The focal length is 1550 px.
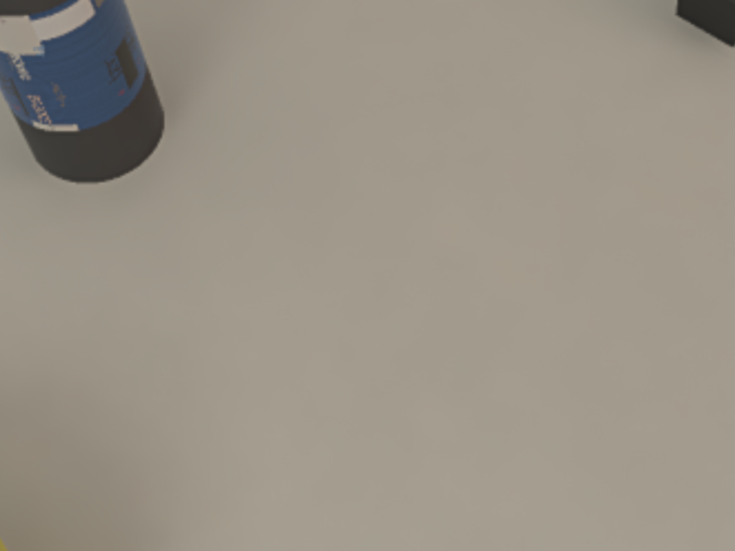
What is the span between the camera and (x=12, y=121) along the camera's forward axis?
0.721 meters

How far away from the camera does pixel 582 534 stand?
23.54 inches

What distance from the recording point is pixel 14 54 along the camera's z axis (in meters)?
0.622

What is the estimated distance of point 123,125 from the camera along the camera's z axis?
0.675 m

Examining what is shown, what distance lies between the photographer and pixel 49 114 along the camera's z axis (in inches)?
25.79

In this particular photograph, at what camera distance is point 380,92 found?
711 mm
